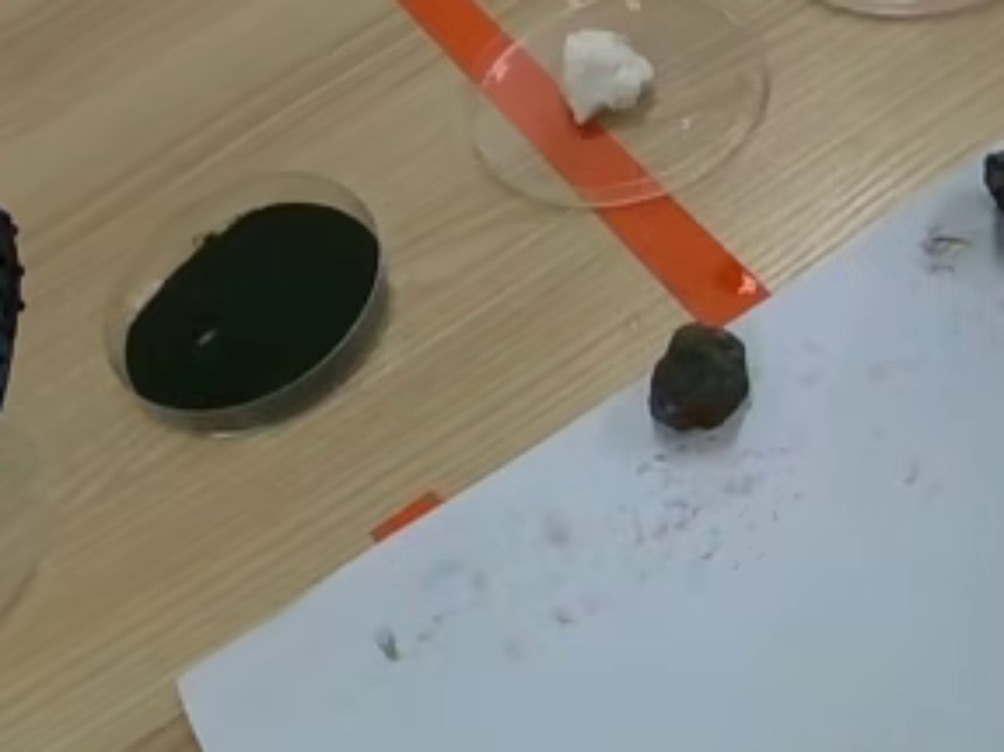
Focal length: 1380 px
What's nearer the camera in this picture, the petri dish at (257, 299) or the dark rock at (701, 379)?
The dark rock.
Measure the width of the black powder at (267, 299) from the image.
Around 81 mm.
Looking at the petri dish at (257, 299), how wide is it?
Around 88 mm.
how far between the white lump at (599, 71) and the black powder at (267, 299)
Around 121 mm.
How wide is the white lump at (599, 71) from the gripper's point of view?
Around 27 mm.
